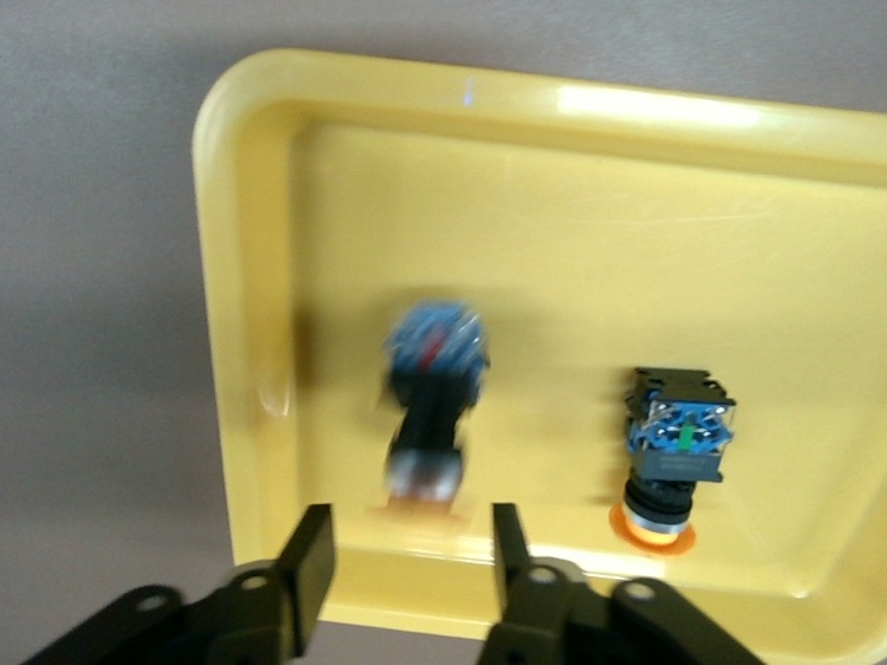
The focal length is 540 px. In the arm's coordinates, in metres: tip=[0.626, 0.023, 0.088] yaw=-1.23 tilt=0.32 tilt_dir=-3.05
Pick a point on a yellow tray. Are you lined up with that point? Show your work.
Yellow tray: at (250, 279)
Where the gripper would land: (428, 430)
Offset right in the picture: about -0.071 m
Offset up in the picture: about 0.056 m
Picture right, in the arm's axes = (cos(yaw), sin(yaw)) = (cos(-1.23), sin(-1.23)) = (0.334, -0.942)
Picture up, in the arm's axes = (-sin(yaw), cos(yaw)) = (0.942, 0.334)
Move = offset right * picture right + offset up * picture up = -0.071 * (0.334, -0.942) + 0.056 * (0.942, 0.334) = (0.029, 0.086) m
New position = tip + move = (0.626, 0.023) + (0.029, 0.086) = (0.655, 0.109) m
Length of the move = sqrt(0.029^2 + 0.086^2) = 0.091 m
Lined up (within 0.02 m)? 0.091 >= 0.02, so no
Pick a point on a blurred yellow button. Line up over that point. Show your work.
Blurred yellow button: at (430, 401)
Where the gripper would land: (428, 430)
Offset right in the picture: about 0.000 m
Offset up in the picture: about 0.012 m
Picture right, in the arm's axes = (cos(yaw), sin(yaw)) = (cos(-1.23), sin(-1.23)) = (0.334, -0.942)
Picture up, in the arm's axes = (-sin(yaw), cos(yaw)) = (0.942, 0.334)
Move = offset right * picture right + offset up * picture up = 0.000 * (0.334, -0.942) + 0.012 * (0.942, 0.334) = (0.011, 0.004) m
New position = tip + move = (0.626, 0.023) + (0.011, 0.004) = (0.637, 0.027) m
Length of the move = sqrt(0.011^2 + 0.004^2) = 0.012 m
Lined up to begin with (within 0.02 m)? 0.012 < 0.02, so yes
